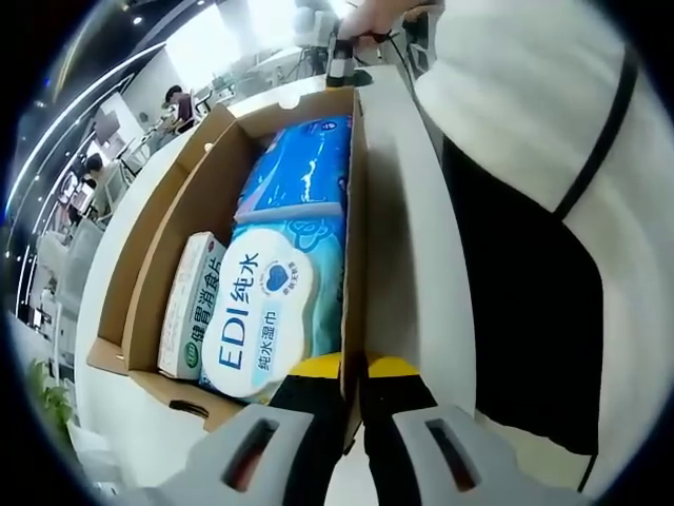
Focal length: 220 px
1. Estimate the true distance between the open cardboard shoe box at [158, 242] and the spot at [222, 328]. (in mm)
Approx. 93 millimeters.
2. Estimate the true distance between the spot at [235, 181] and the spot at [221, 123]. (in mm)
Approx. 103 millimeters.
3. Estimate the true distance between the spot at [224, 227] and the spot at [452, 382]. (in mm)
Approx. 250 millimeters.
